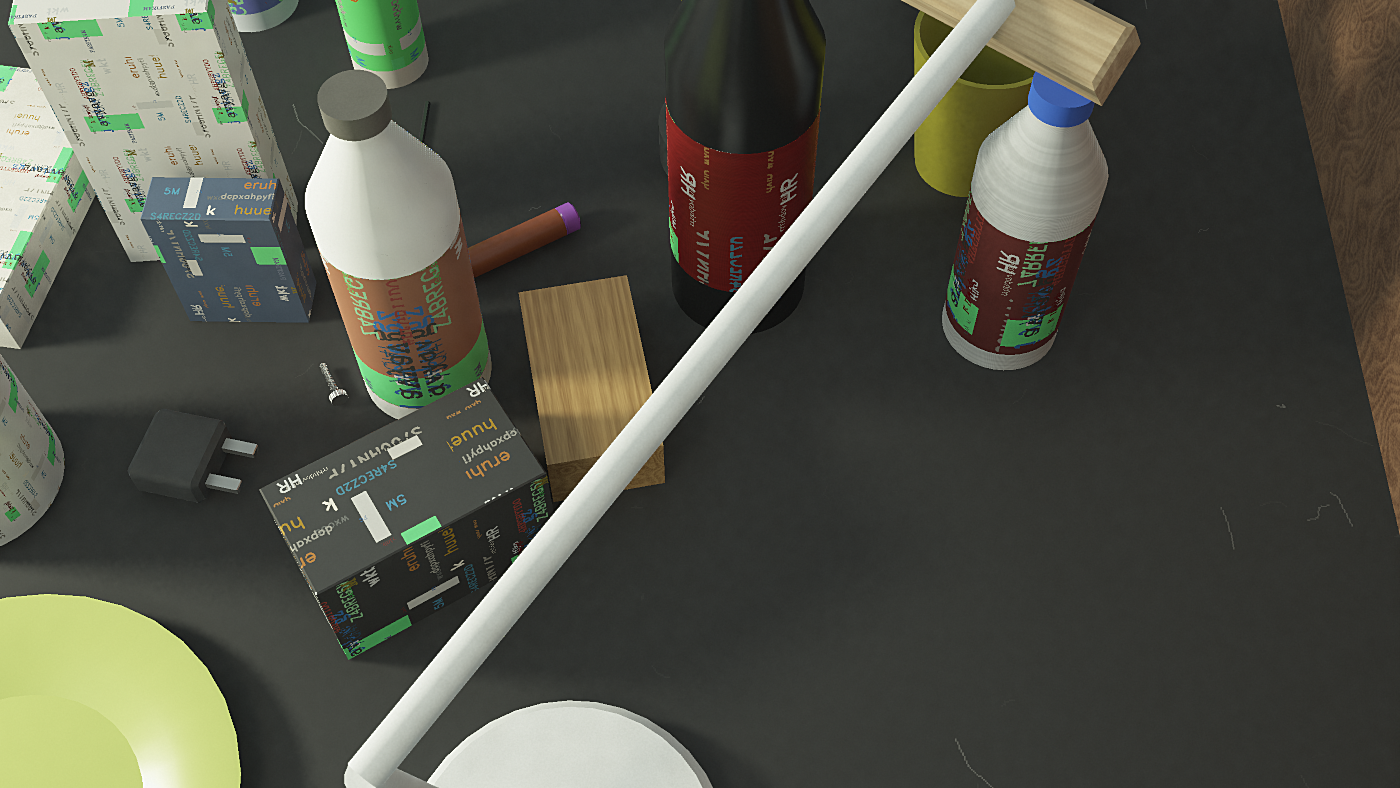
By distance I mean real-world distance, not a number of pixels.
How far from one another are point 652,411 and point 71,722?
16.03 inches

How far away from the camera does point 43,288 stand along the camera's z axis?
0.861 meters

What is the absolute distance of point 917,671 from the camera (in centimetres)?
74.1

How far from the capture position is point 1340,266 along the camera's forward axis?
87.1 centimetres

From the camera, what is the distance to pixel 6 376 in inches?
28.93

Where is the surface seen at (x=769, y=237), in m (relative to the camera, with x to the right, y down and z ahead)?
(0.036, -0.080, 0.781)

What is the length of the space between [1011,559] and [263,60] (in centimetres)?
56.0

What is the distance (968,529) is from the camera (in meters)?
0.783

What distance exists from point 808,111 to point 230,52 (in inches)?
11.59

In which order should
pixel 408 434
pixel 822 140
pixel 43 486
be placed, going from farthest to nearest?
1. pixel 822 140
2. pixel 43 486
3. pixel 408 434

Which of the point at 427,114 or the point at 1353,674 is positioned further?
the point at 427,114

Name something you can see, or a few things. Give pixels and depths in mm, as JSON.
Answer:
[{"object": "box", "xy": [230, 248], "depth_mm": 799}]

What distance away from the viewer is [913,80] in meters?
0.514

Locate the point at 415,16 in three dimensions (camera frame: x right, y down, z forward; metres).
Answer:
(-0.173, -0.230, 0.925)

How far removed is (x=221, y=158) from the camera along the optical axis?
812mm

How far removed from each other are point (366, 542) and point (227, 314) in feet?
0.721

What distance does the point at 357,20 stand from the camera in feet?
2.971

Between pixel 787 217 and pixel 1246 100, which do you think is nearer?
pixel 787 217
